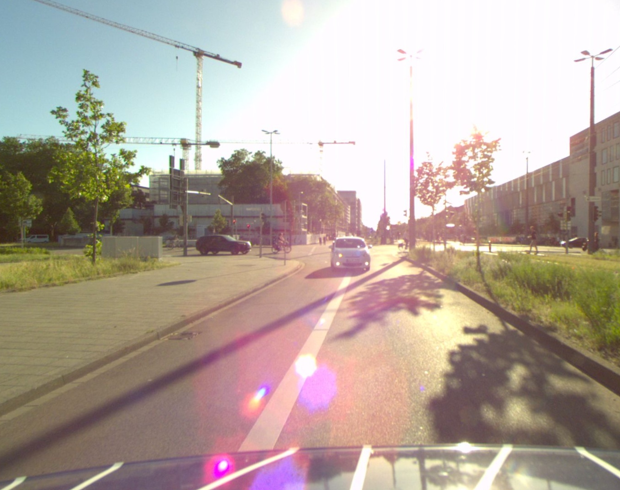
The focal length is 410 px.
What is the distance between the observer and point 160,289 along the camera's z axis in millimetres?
12678

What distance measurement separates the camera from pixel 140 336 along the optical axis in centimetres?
726

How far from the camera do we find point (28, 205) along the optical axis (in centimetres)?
3432

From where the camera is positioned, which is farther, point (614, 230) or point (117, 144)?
point (614, 230)

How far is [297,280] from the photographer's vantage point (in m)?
16.0

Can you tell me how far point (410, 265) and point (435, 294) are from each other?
10.0 meters

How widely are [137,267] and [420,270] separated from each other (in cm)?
1155

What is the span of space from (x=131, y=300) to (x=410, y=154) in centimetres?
2271

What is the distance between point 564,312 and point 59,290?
12.6 m

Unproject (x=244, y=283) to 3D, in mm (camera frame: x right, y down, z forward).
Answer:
(-2032, 1268, 14229)

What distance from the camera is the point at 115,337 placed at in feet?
23.6

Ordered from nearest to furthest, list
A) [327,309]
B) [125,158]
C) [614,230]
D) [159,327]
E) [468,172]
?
1. [159,327]
2. [327,309]
3. [468,172]
4. [125,158]
5. [614,230]

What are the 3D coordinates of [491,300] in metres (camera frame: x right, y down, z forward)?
(4.09, 1.24, 8.76)

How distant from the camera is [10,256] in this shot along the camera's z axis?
2850 cm

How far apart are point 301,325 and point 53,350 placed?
3.74 m

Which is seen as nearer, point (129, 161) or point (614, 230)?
point (129, 161)

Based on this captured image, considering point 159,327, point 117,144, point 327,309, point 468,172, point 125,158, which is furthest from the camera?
point 117,144

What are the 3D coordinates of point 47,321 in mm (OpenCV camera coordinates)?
(-4679, 1394, 8415)

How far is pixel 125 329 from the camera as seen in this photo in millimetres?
7747

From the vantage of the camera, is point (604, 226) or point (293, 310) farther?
point (604, 226)

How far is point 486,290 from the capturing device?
10.2 meters

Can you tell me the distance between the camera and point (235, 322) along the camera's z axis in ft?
28.3

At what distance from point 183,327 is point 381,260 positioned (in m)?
18.5
